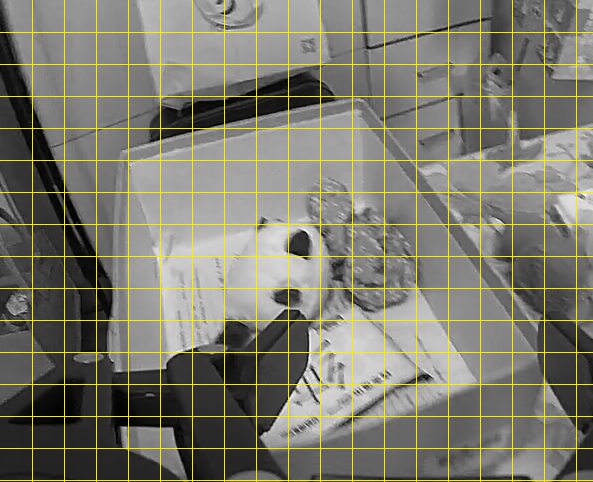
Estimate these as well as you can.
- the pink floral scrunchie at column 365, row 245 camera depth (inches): 16
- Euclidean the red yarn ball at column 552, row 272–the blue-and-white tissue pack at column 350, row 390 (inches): 7
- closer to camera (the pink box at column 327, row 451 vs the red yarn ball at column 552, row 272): pink box
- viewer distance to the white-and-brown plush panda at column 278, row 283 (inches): 15
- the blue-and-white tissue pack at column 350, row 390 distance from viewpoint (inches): 14
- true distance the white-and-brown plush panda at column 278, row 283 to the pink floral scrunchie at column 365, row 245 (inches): 3
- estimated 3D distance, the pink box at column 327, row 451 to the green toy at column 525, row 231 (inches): 10
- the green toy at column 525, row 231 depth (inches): 16
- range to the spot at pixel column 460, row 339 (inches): 14
